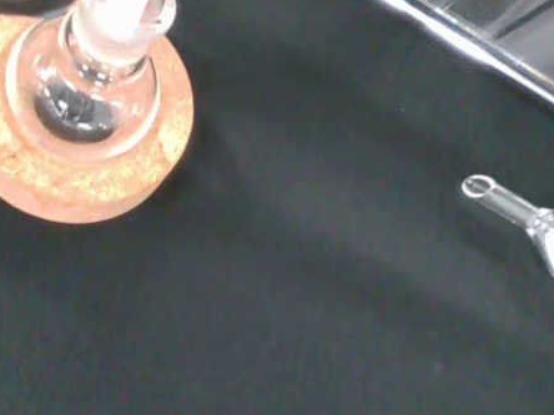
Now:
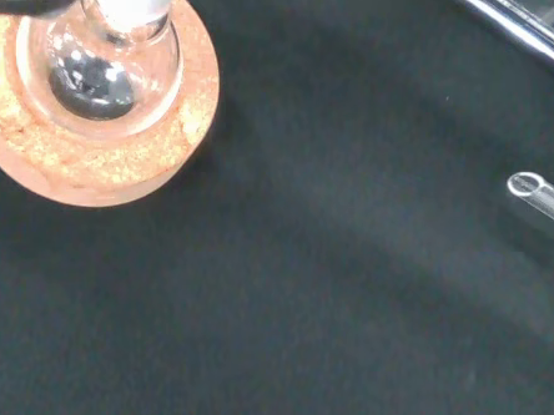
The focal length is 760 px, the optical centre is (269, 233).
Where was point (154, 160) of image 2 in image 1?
[136, 177]
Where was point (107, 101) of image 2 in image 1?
[91, 126]
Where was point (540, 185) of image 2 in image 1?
[492, 186]
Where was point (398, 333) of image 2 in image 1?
[368, 329]
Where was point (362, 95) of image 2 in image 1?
[325, 110]
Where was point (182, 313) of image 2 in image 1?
[168, 319]
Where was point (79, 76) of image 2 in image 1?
[64, 105]
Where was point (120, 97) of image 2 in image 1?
[103, 122]
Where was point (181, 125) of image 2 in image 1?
[160, 144]
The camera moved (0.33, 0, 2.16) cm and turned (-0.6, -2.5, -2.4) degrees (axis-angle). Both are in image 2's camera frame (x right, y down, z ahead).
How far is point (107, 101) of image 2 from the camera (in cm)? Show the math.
In image 1: (91, 126)
Lens distortion: small
Corrected for the turn = (91, 126) rotated by (0.6, 2.5, 2.4) degrees = (130, 112)
Disparity in x = 130 - 107 = 23 px
Pixels from centre = 130 - 269 = -139 px
Depth = (focal length · move right - pixels from centre · move ahead) / disparity = (760 · 0.33 - (-139) · 2.16) / 23 = (250.8 - (-300.24)) / 23 = 551.04 / 23 = 24.0 cm
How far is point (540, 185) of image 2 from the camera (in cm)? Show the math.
In image 1: (492, 186)
Lens distortion: small
Corrected for the turn = (492, 186) rotated by (0.6, 2.5, 2.4) degrees = (531, 188)
Disparity in x = 531 - 540 = -9 px, too small to triangulate
Depth ≈ 31.2 cm
